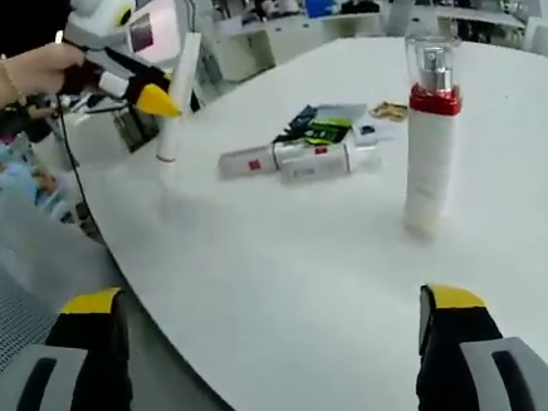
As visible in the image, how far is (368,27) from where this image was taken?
2129 mm

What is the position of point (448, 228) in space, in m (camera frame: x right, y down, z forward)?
(0.165, 0.026, 0.214)

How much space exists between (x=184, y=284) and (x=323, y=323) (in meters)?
0.145

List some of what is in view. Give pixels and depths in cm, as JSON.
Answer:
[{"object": "small packet", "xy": [317, 127], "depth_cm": 41.5}, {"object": "red-banded pump bottle", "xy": [431, 142], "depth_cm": 15.8}]

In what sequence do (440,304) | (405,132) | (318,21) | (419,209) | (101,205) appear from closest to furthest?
1. (440,304)
2. (419,209)
3. (405,132)
4. (101,205)
5. (318,21)

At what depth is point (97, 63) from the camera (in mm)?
212

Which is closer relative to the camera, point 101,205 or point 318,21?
point 101,205

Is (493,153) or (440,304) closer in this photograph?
(440,304)

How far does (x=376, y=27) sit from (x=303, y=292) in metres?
2.794

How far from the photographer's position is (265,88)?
2.188ft

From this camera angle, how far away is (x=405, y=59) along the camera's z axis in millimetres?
605

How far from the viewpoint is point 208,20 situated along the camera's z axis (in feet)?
10.918

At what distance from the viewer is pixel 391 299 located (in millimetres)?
187

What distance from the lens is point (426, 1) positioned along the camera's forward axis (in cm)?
251.7

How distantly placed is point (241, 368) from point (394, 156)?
293 millimetres

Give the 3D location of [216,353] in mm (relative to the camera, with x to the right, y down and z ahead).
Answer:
(-46, 123, 191)

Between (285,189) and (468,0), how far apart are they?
384.0 cm

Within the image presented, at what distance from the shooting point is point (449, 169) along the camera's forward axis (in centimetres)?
16.5
